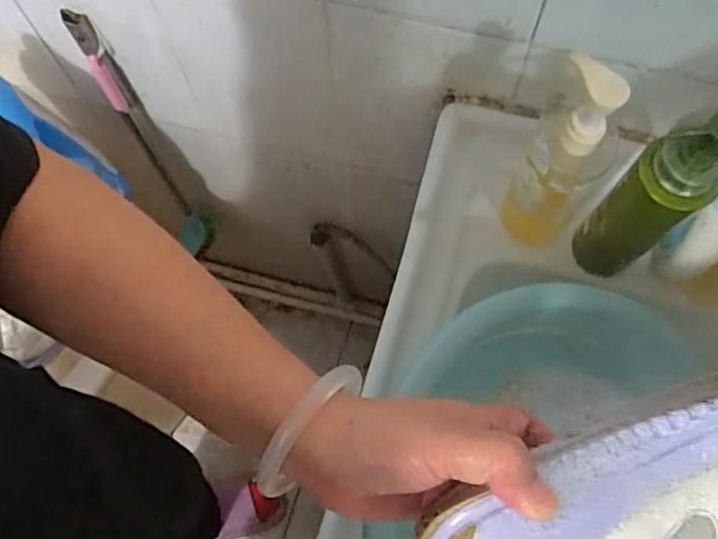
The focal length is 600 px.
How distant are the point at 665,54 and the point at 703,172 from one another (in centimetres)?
14.8

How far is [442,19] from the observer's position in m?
0.551

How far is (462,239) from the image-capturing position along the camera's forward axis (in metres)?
0.606

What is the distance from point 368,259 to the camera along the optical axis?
1057mm

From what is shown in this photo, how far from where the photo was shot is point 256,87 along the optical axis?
0.746m

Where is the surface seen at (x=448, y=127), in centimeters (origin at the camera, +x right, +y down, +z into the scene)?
(9.6, -15.1, 64.4)

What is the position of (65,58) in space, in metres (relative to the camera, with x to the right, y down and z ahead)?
(-0.395, -0.284, 0.813)

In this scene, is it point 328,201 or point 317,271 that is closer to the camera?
point 328,201

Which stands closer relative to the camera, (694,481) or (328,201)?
(694,481)

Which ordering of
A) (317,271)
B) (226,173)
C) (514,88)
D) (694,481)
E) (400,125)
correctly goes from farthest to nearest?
(317,271), (226,173), (400,125), (514,88), (694,481)

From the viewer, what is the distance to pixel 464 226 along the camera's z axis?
608 millimetres

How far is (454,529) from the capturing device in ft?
0.846

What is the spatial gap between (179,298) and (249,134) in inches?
23.05

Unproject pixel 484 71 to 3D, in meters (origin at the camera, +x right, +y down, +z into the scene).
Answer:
(0.125, -0.196, 0.600)

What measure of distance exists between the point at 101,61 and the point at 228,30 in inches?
8.54

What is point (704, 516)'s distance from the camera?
253 millimetres

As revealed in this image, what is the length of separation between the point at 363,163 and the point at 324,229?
0.237 metres

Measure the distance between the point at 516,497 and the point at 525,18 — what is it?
16.71 inches

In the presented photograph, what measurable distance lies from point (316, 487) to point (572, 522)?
11.5 centimetres

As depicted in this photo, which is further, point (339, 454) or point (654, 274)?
point (654, 274)

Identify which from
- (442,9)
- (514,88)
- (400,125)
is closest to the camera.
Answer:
(442,9)

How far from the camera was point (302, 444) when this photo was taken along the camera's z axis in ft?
0.922

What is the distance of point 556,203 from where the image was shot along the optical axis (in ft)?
1.685
